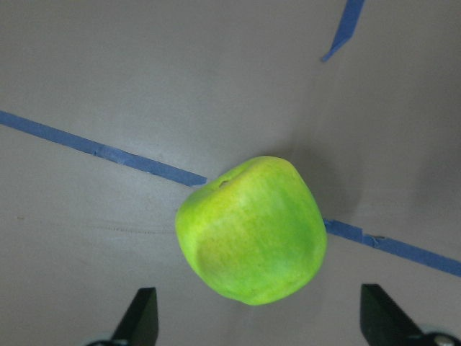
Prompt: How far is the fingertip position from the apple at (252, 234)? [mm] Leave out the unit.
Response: 28

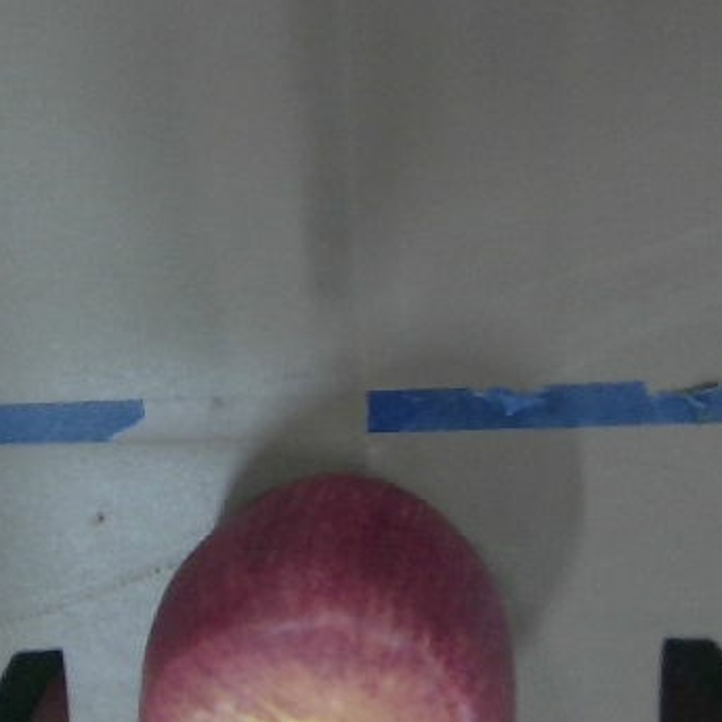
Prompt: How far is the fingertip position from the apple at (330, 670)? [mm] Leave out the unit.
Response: 6

